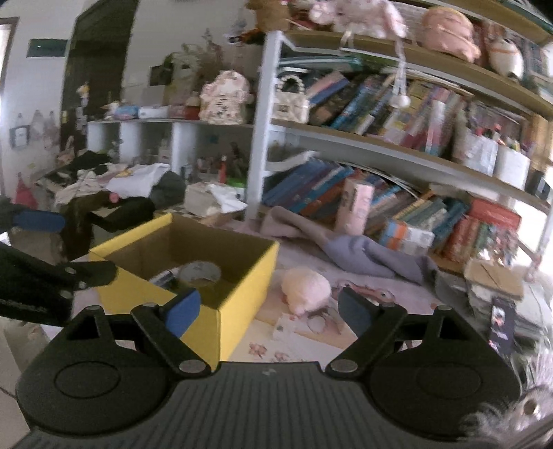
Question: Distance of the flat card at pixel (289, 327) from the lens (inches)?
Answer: 16.0

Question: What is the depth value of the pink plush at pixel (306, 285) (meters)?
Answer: 0.440

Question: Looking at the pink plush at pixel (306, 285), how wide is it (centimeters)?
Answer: 8.5

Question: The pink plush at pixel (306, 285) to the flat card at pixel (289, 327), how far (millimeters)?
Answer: 80

